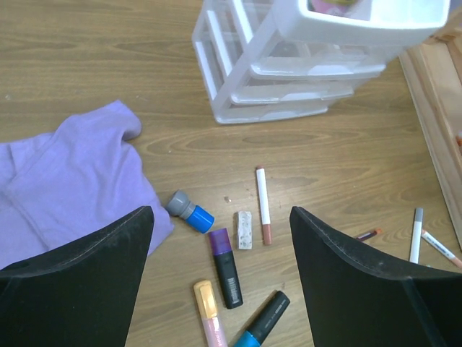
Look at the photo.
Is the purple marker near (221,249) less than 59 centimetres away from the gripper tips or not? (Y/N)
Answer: Y
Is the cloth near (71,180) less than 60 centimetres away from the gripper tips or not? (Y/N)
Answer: Y
